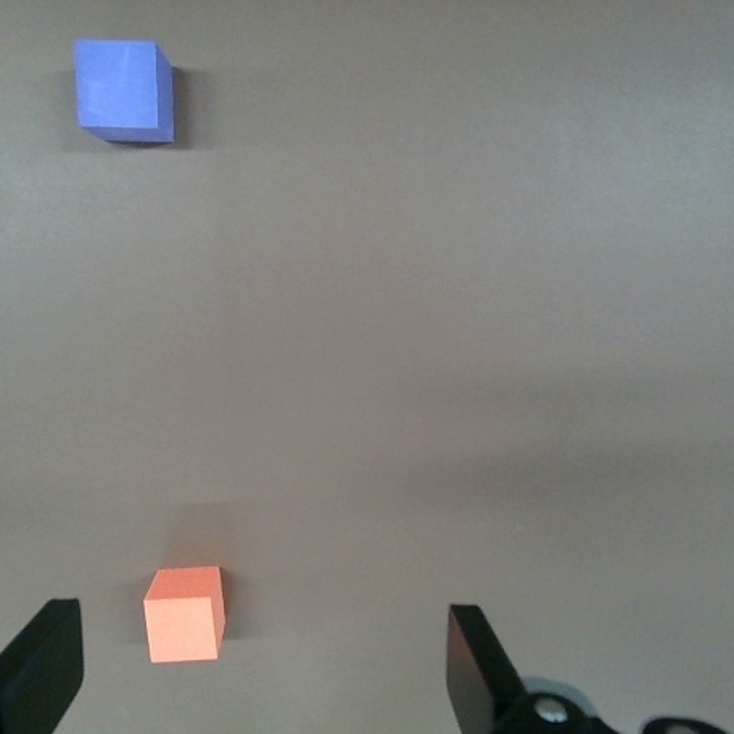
Input: Does the orange block seen at (182,612) have a width smaller than 0.2 meters?
Output: Yes.
Input: vertically in the picture, does the orange block seen at (182,612) go down or up to reach the purple block seen at (126,90)?
Output: Up.
Input: Is the purple block seen at (126,90) under 0.1 meters across?
Output: Yes.
